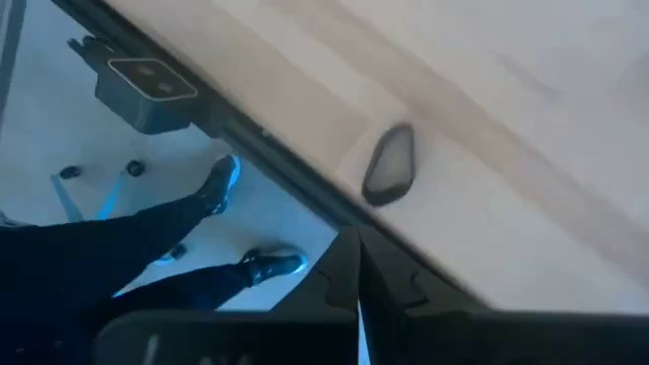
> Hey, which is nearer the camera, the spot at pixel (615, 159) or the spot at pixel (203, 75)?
In this photo, of the spot at pixel (615, 159) and the spot at pixel (203, 75), the one closer to the camera is the spot at pixel (615, 159).
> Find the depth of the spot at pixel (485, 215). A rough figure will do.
The scene depth at the spot at pixel (485, 215) is 21 centimeters.
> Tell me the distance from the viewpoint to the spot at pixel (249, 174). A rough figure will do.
From the lens, the spot at pixel (249, 174) is about 60 centimeters away.
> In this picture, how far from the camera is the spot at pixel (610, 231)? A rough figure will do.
The camera is separated from the spot at pixel (610, 231) by 19 centimeters.
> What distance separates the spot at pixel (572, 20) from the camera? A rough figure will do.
Relative to the camera, the spot at pixel (572, 20) sits at a depth of 17 centimeters.
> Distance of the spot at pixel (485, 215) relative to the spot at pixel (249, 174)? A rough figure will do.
Taking depth into account, the spot at pixel (249, 174) and the spot at pixel (485, 215) are 46 centimeters apart.
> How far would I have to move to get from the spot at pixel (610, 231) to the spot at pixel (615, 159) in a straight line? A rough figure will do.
The segment joining the spot at pixel (610, 231) and the spot at pixel (615, 159) has a length of 4 centimeters.
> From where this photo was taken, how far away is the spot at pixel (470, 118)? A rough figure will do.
Looking through the camera, the spot at pixel (470, 118) is about 19 centimeters away.
